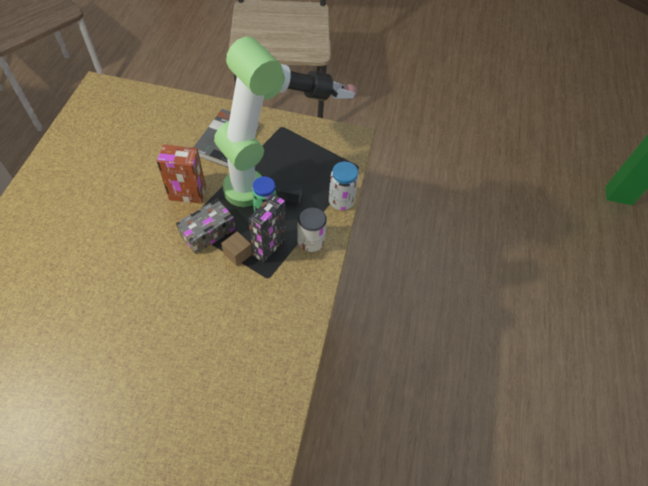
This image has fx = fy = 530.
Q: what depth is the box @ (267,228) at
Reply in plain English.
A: 129 cm, roughly.
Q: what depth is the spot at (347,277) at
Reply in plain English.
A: 222 cm, roughly.
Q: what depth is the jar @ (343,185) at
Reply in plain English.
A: 140 cm, roughly.
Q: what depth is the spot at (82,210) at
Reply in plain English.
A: 145 cm, roughly.
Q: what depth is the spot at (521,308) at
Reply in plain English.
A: 219 cm, roughly.
